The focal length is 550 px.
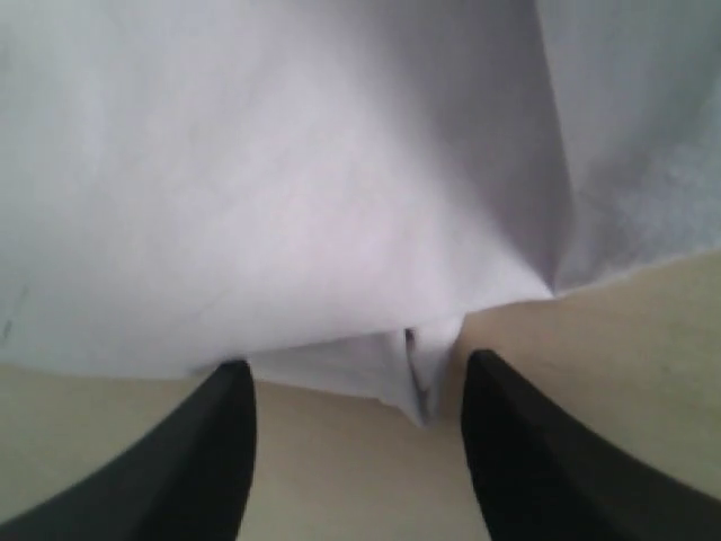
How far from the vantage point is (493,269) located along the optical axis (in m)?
0.12

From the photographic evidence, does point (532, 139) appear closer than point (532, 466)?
No

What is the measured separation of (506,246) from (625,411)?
40mm

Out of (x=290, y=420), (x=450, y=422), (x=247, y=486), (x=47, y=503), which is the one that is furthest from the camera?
(x=290, y=420)

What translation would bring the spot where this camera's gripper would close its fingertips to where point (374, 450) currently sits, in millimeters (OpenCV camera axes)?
(2, 19, 23)

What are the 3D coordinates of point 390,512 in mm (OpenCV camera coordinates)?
(8, 67, 141)

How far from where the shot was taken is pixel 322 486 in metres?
0.15

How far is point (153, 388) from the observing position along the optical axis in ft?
0.64

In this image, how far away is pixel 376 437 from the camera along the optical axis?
5.64 inches

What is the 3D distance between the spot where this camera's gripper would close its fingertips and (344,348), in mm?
21

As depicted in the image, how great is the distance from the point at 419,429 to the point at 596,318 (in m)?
0.05

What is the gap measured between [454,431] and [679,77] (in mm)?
92

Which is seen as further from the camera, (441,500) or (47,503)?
(441,500)

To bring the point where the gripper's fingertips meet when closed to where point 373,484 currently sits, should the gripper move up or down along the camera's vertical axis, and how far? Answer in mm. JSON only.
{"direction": "down", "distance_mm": 27}

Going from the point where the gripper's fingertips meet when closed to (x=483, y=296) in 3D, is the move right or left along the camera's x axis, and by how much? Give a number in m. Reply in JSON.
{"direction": "right", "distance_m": 0.026}

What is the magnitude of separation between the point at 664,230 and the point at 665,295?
0.102ft

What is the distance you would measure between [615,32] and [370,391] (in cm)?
9.8

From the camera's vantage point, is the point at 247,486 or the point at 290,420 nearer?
the point at 247,486

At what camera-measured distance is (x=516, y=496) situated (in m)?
0.09

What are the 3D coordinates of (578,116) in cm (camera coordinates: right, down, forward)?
(3.4, -2.0, 8.8)

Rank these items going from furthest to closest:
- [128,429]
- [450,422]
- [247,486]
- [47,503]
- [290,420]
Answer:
[128,429] → [290,420] → [450,422] → [247,486] → [47,503]

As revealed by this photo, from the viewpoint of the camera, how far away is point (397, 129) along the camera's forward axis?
12.2 centimetres

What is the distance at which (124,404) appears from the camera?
0.20m

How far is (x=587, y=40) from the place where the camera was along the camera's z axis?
82mm

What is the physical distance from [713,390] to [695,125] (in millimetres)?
59

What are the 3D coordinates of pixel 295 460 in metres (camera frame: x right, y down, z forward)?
(-0.018, 0.061, 0.159)

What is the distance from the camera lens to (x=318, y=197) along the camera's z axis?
0.13 meters
